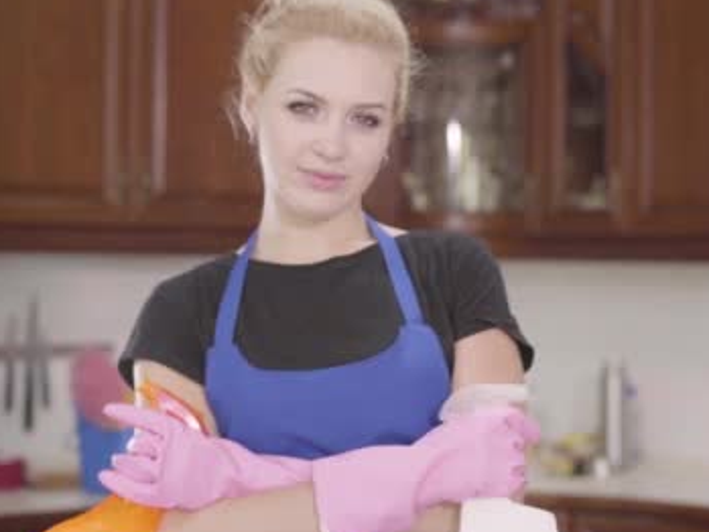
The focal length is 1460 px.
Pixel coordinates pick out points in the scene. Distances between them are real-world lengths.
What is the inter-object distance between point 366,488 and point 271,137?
36 cm

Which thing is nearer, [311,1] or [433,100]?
[311,1]

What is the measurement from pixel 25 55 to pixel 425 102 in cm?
95

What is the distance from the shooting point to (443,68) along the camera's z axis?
3.51 m

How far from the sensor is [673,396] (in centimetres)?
358

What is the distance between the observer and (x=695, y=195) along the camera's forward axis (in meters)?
3.12

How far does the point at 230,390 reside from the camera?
4.56 feet

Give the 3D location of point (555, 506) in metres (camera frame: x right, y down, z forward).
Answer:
(0.43, 0.51, 3.08)

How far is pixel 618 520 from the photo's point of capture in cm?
304

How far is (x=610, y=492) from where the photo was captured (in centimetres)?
309

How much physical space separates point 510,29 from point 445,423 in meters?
2.23

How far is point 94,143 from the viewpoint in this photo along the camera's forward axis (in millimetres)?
3201

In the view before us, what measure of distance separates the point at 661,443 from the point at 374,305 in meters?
2.34

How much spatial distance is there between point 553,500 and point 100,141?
1242 mm

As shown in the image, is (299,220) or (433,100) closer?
(299,220)

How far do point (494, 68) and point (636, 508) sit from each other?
1.12m

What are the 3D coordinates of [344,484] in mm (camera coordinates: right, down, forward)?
(-9, 187, 1258)

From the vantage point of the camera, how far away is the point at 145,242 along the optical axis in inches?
128

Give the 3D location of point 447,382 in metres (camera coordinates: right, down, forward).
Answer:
(0.09, 0.11, 1.39)

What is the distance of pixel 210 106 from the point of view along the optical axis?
10.7 ft
